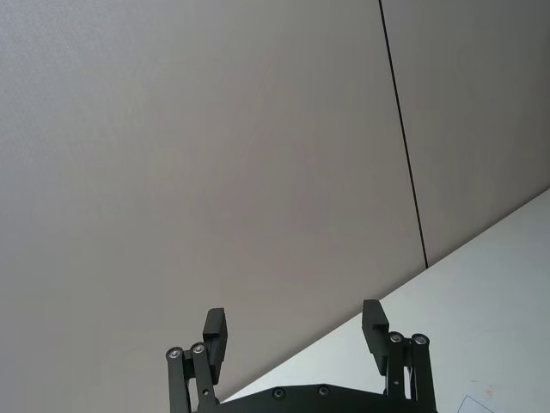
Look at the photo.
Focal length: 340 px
- whether the spot at pixel (15, 220) is farther from the viewer than the spot at pixel (223, 364)
True or false?
- false
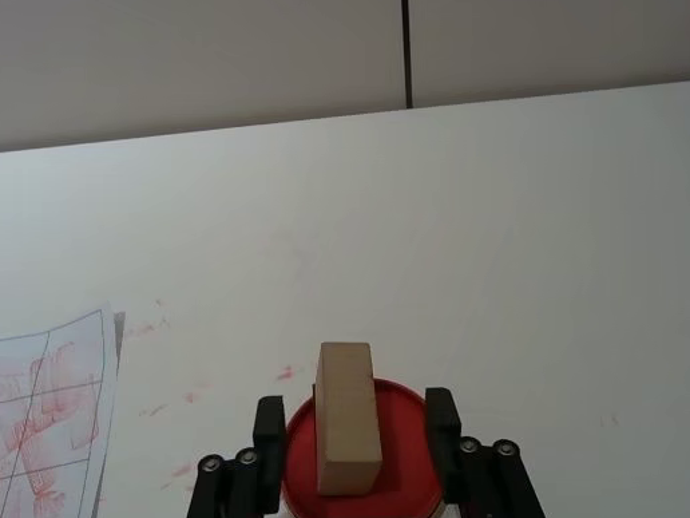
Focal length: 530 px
- whether the spot at pixel (548, 308) is farther from the viewer than the spot at pixel (634, 161)
True or false?
- false
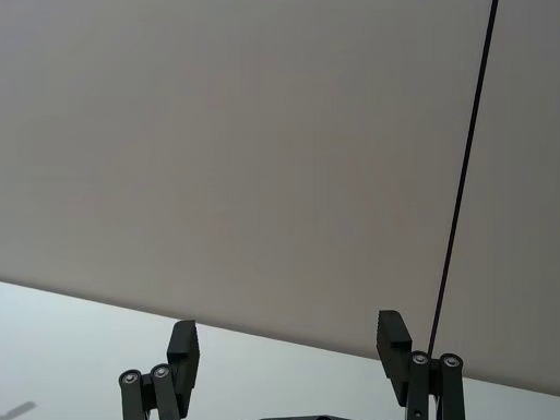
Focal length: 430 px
- whether the spot at pixel (248, 199) is farther from the viewer than the spot at pixel (409, 171)
True or false?
- true
